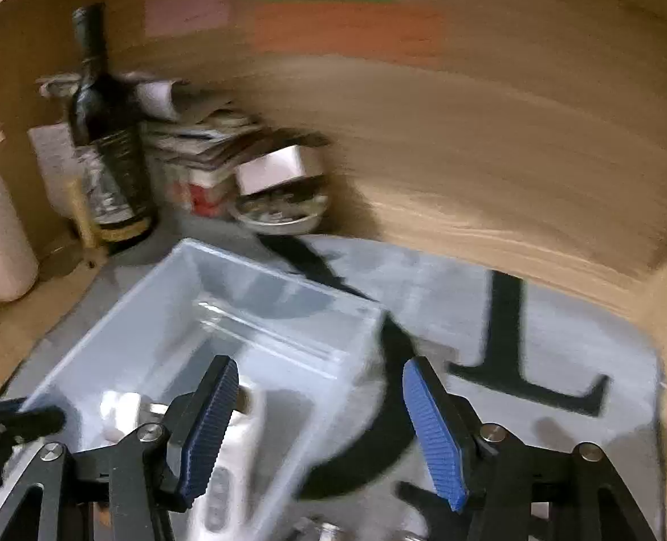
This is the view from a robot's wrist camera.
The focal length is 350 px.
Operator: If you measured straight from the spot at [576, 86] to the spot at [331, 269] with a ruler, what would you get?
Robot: 32.5 cm
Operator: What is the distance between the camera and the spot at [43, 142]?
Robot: 31.7 cm
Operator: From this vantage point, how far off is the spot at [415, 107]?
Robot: 33.5 cm
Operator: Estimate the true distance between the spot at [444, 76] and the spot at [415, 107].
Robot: 4.8 cm
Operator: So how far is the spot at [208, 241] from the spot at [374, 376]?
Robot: 22.4 cm
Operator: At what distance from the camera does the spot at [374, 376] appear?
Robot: 27.1 cm
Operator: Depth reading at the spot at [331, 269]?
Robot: 36.4 cm
